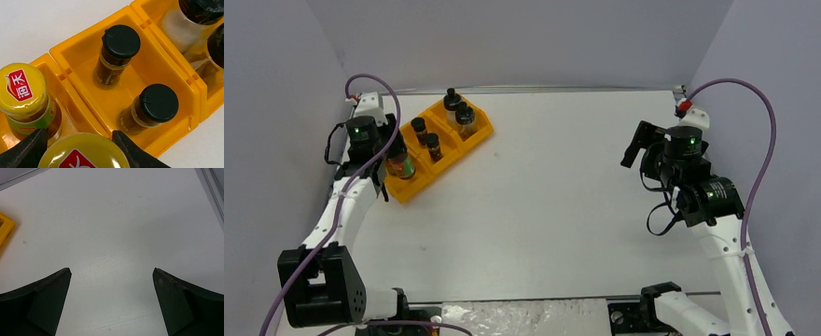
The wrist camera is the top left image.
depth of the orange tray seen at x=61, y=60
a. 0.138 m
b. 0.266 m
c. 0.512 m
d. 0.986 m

b

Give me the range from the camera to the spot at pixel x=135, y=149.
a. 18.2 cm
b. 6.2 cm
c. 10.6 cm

c

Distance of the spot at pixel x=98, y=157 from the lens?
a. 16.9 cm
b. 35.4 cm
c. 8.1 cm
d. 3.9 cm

c

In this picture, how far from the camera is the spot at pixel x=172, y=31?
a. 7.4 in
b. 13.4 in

b

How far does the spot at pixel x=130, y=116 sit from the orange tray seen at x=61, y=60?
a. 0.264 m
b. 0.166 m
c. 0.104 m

c

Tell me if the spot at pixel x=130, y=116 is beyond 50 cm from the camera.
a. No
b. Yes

a

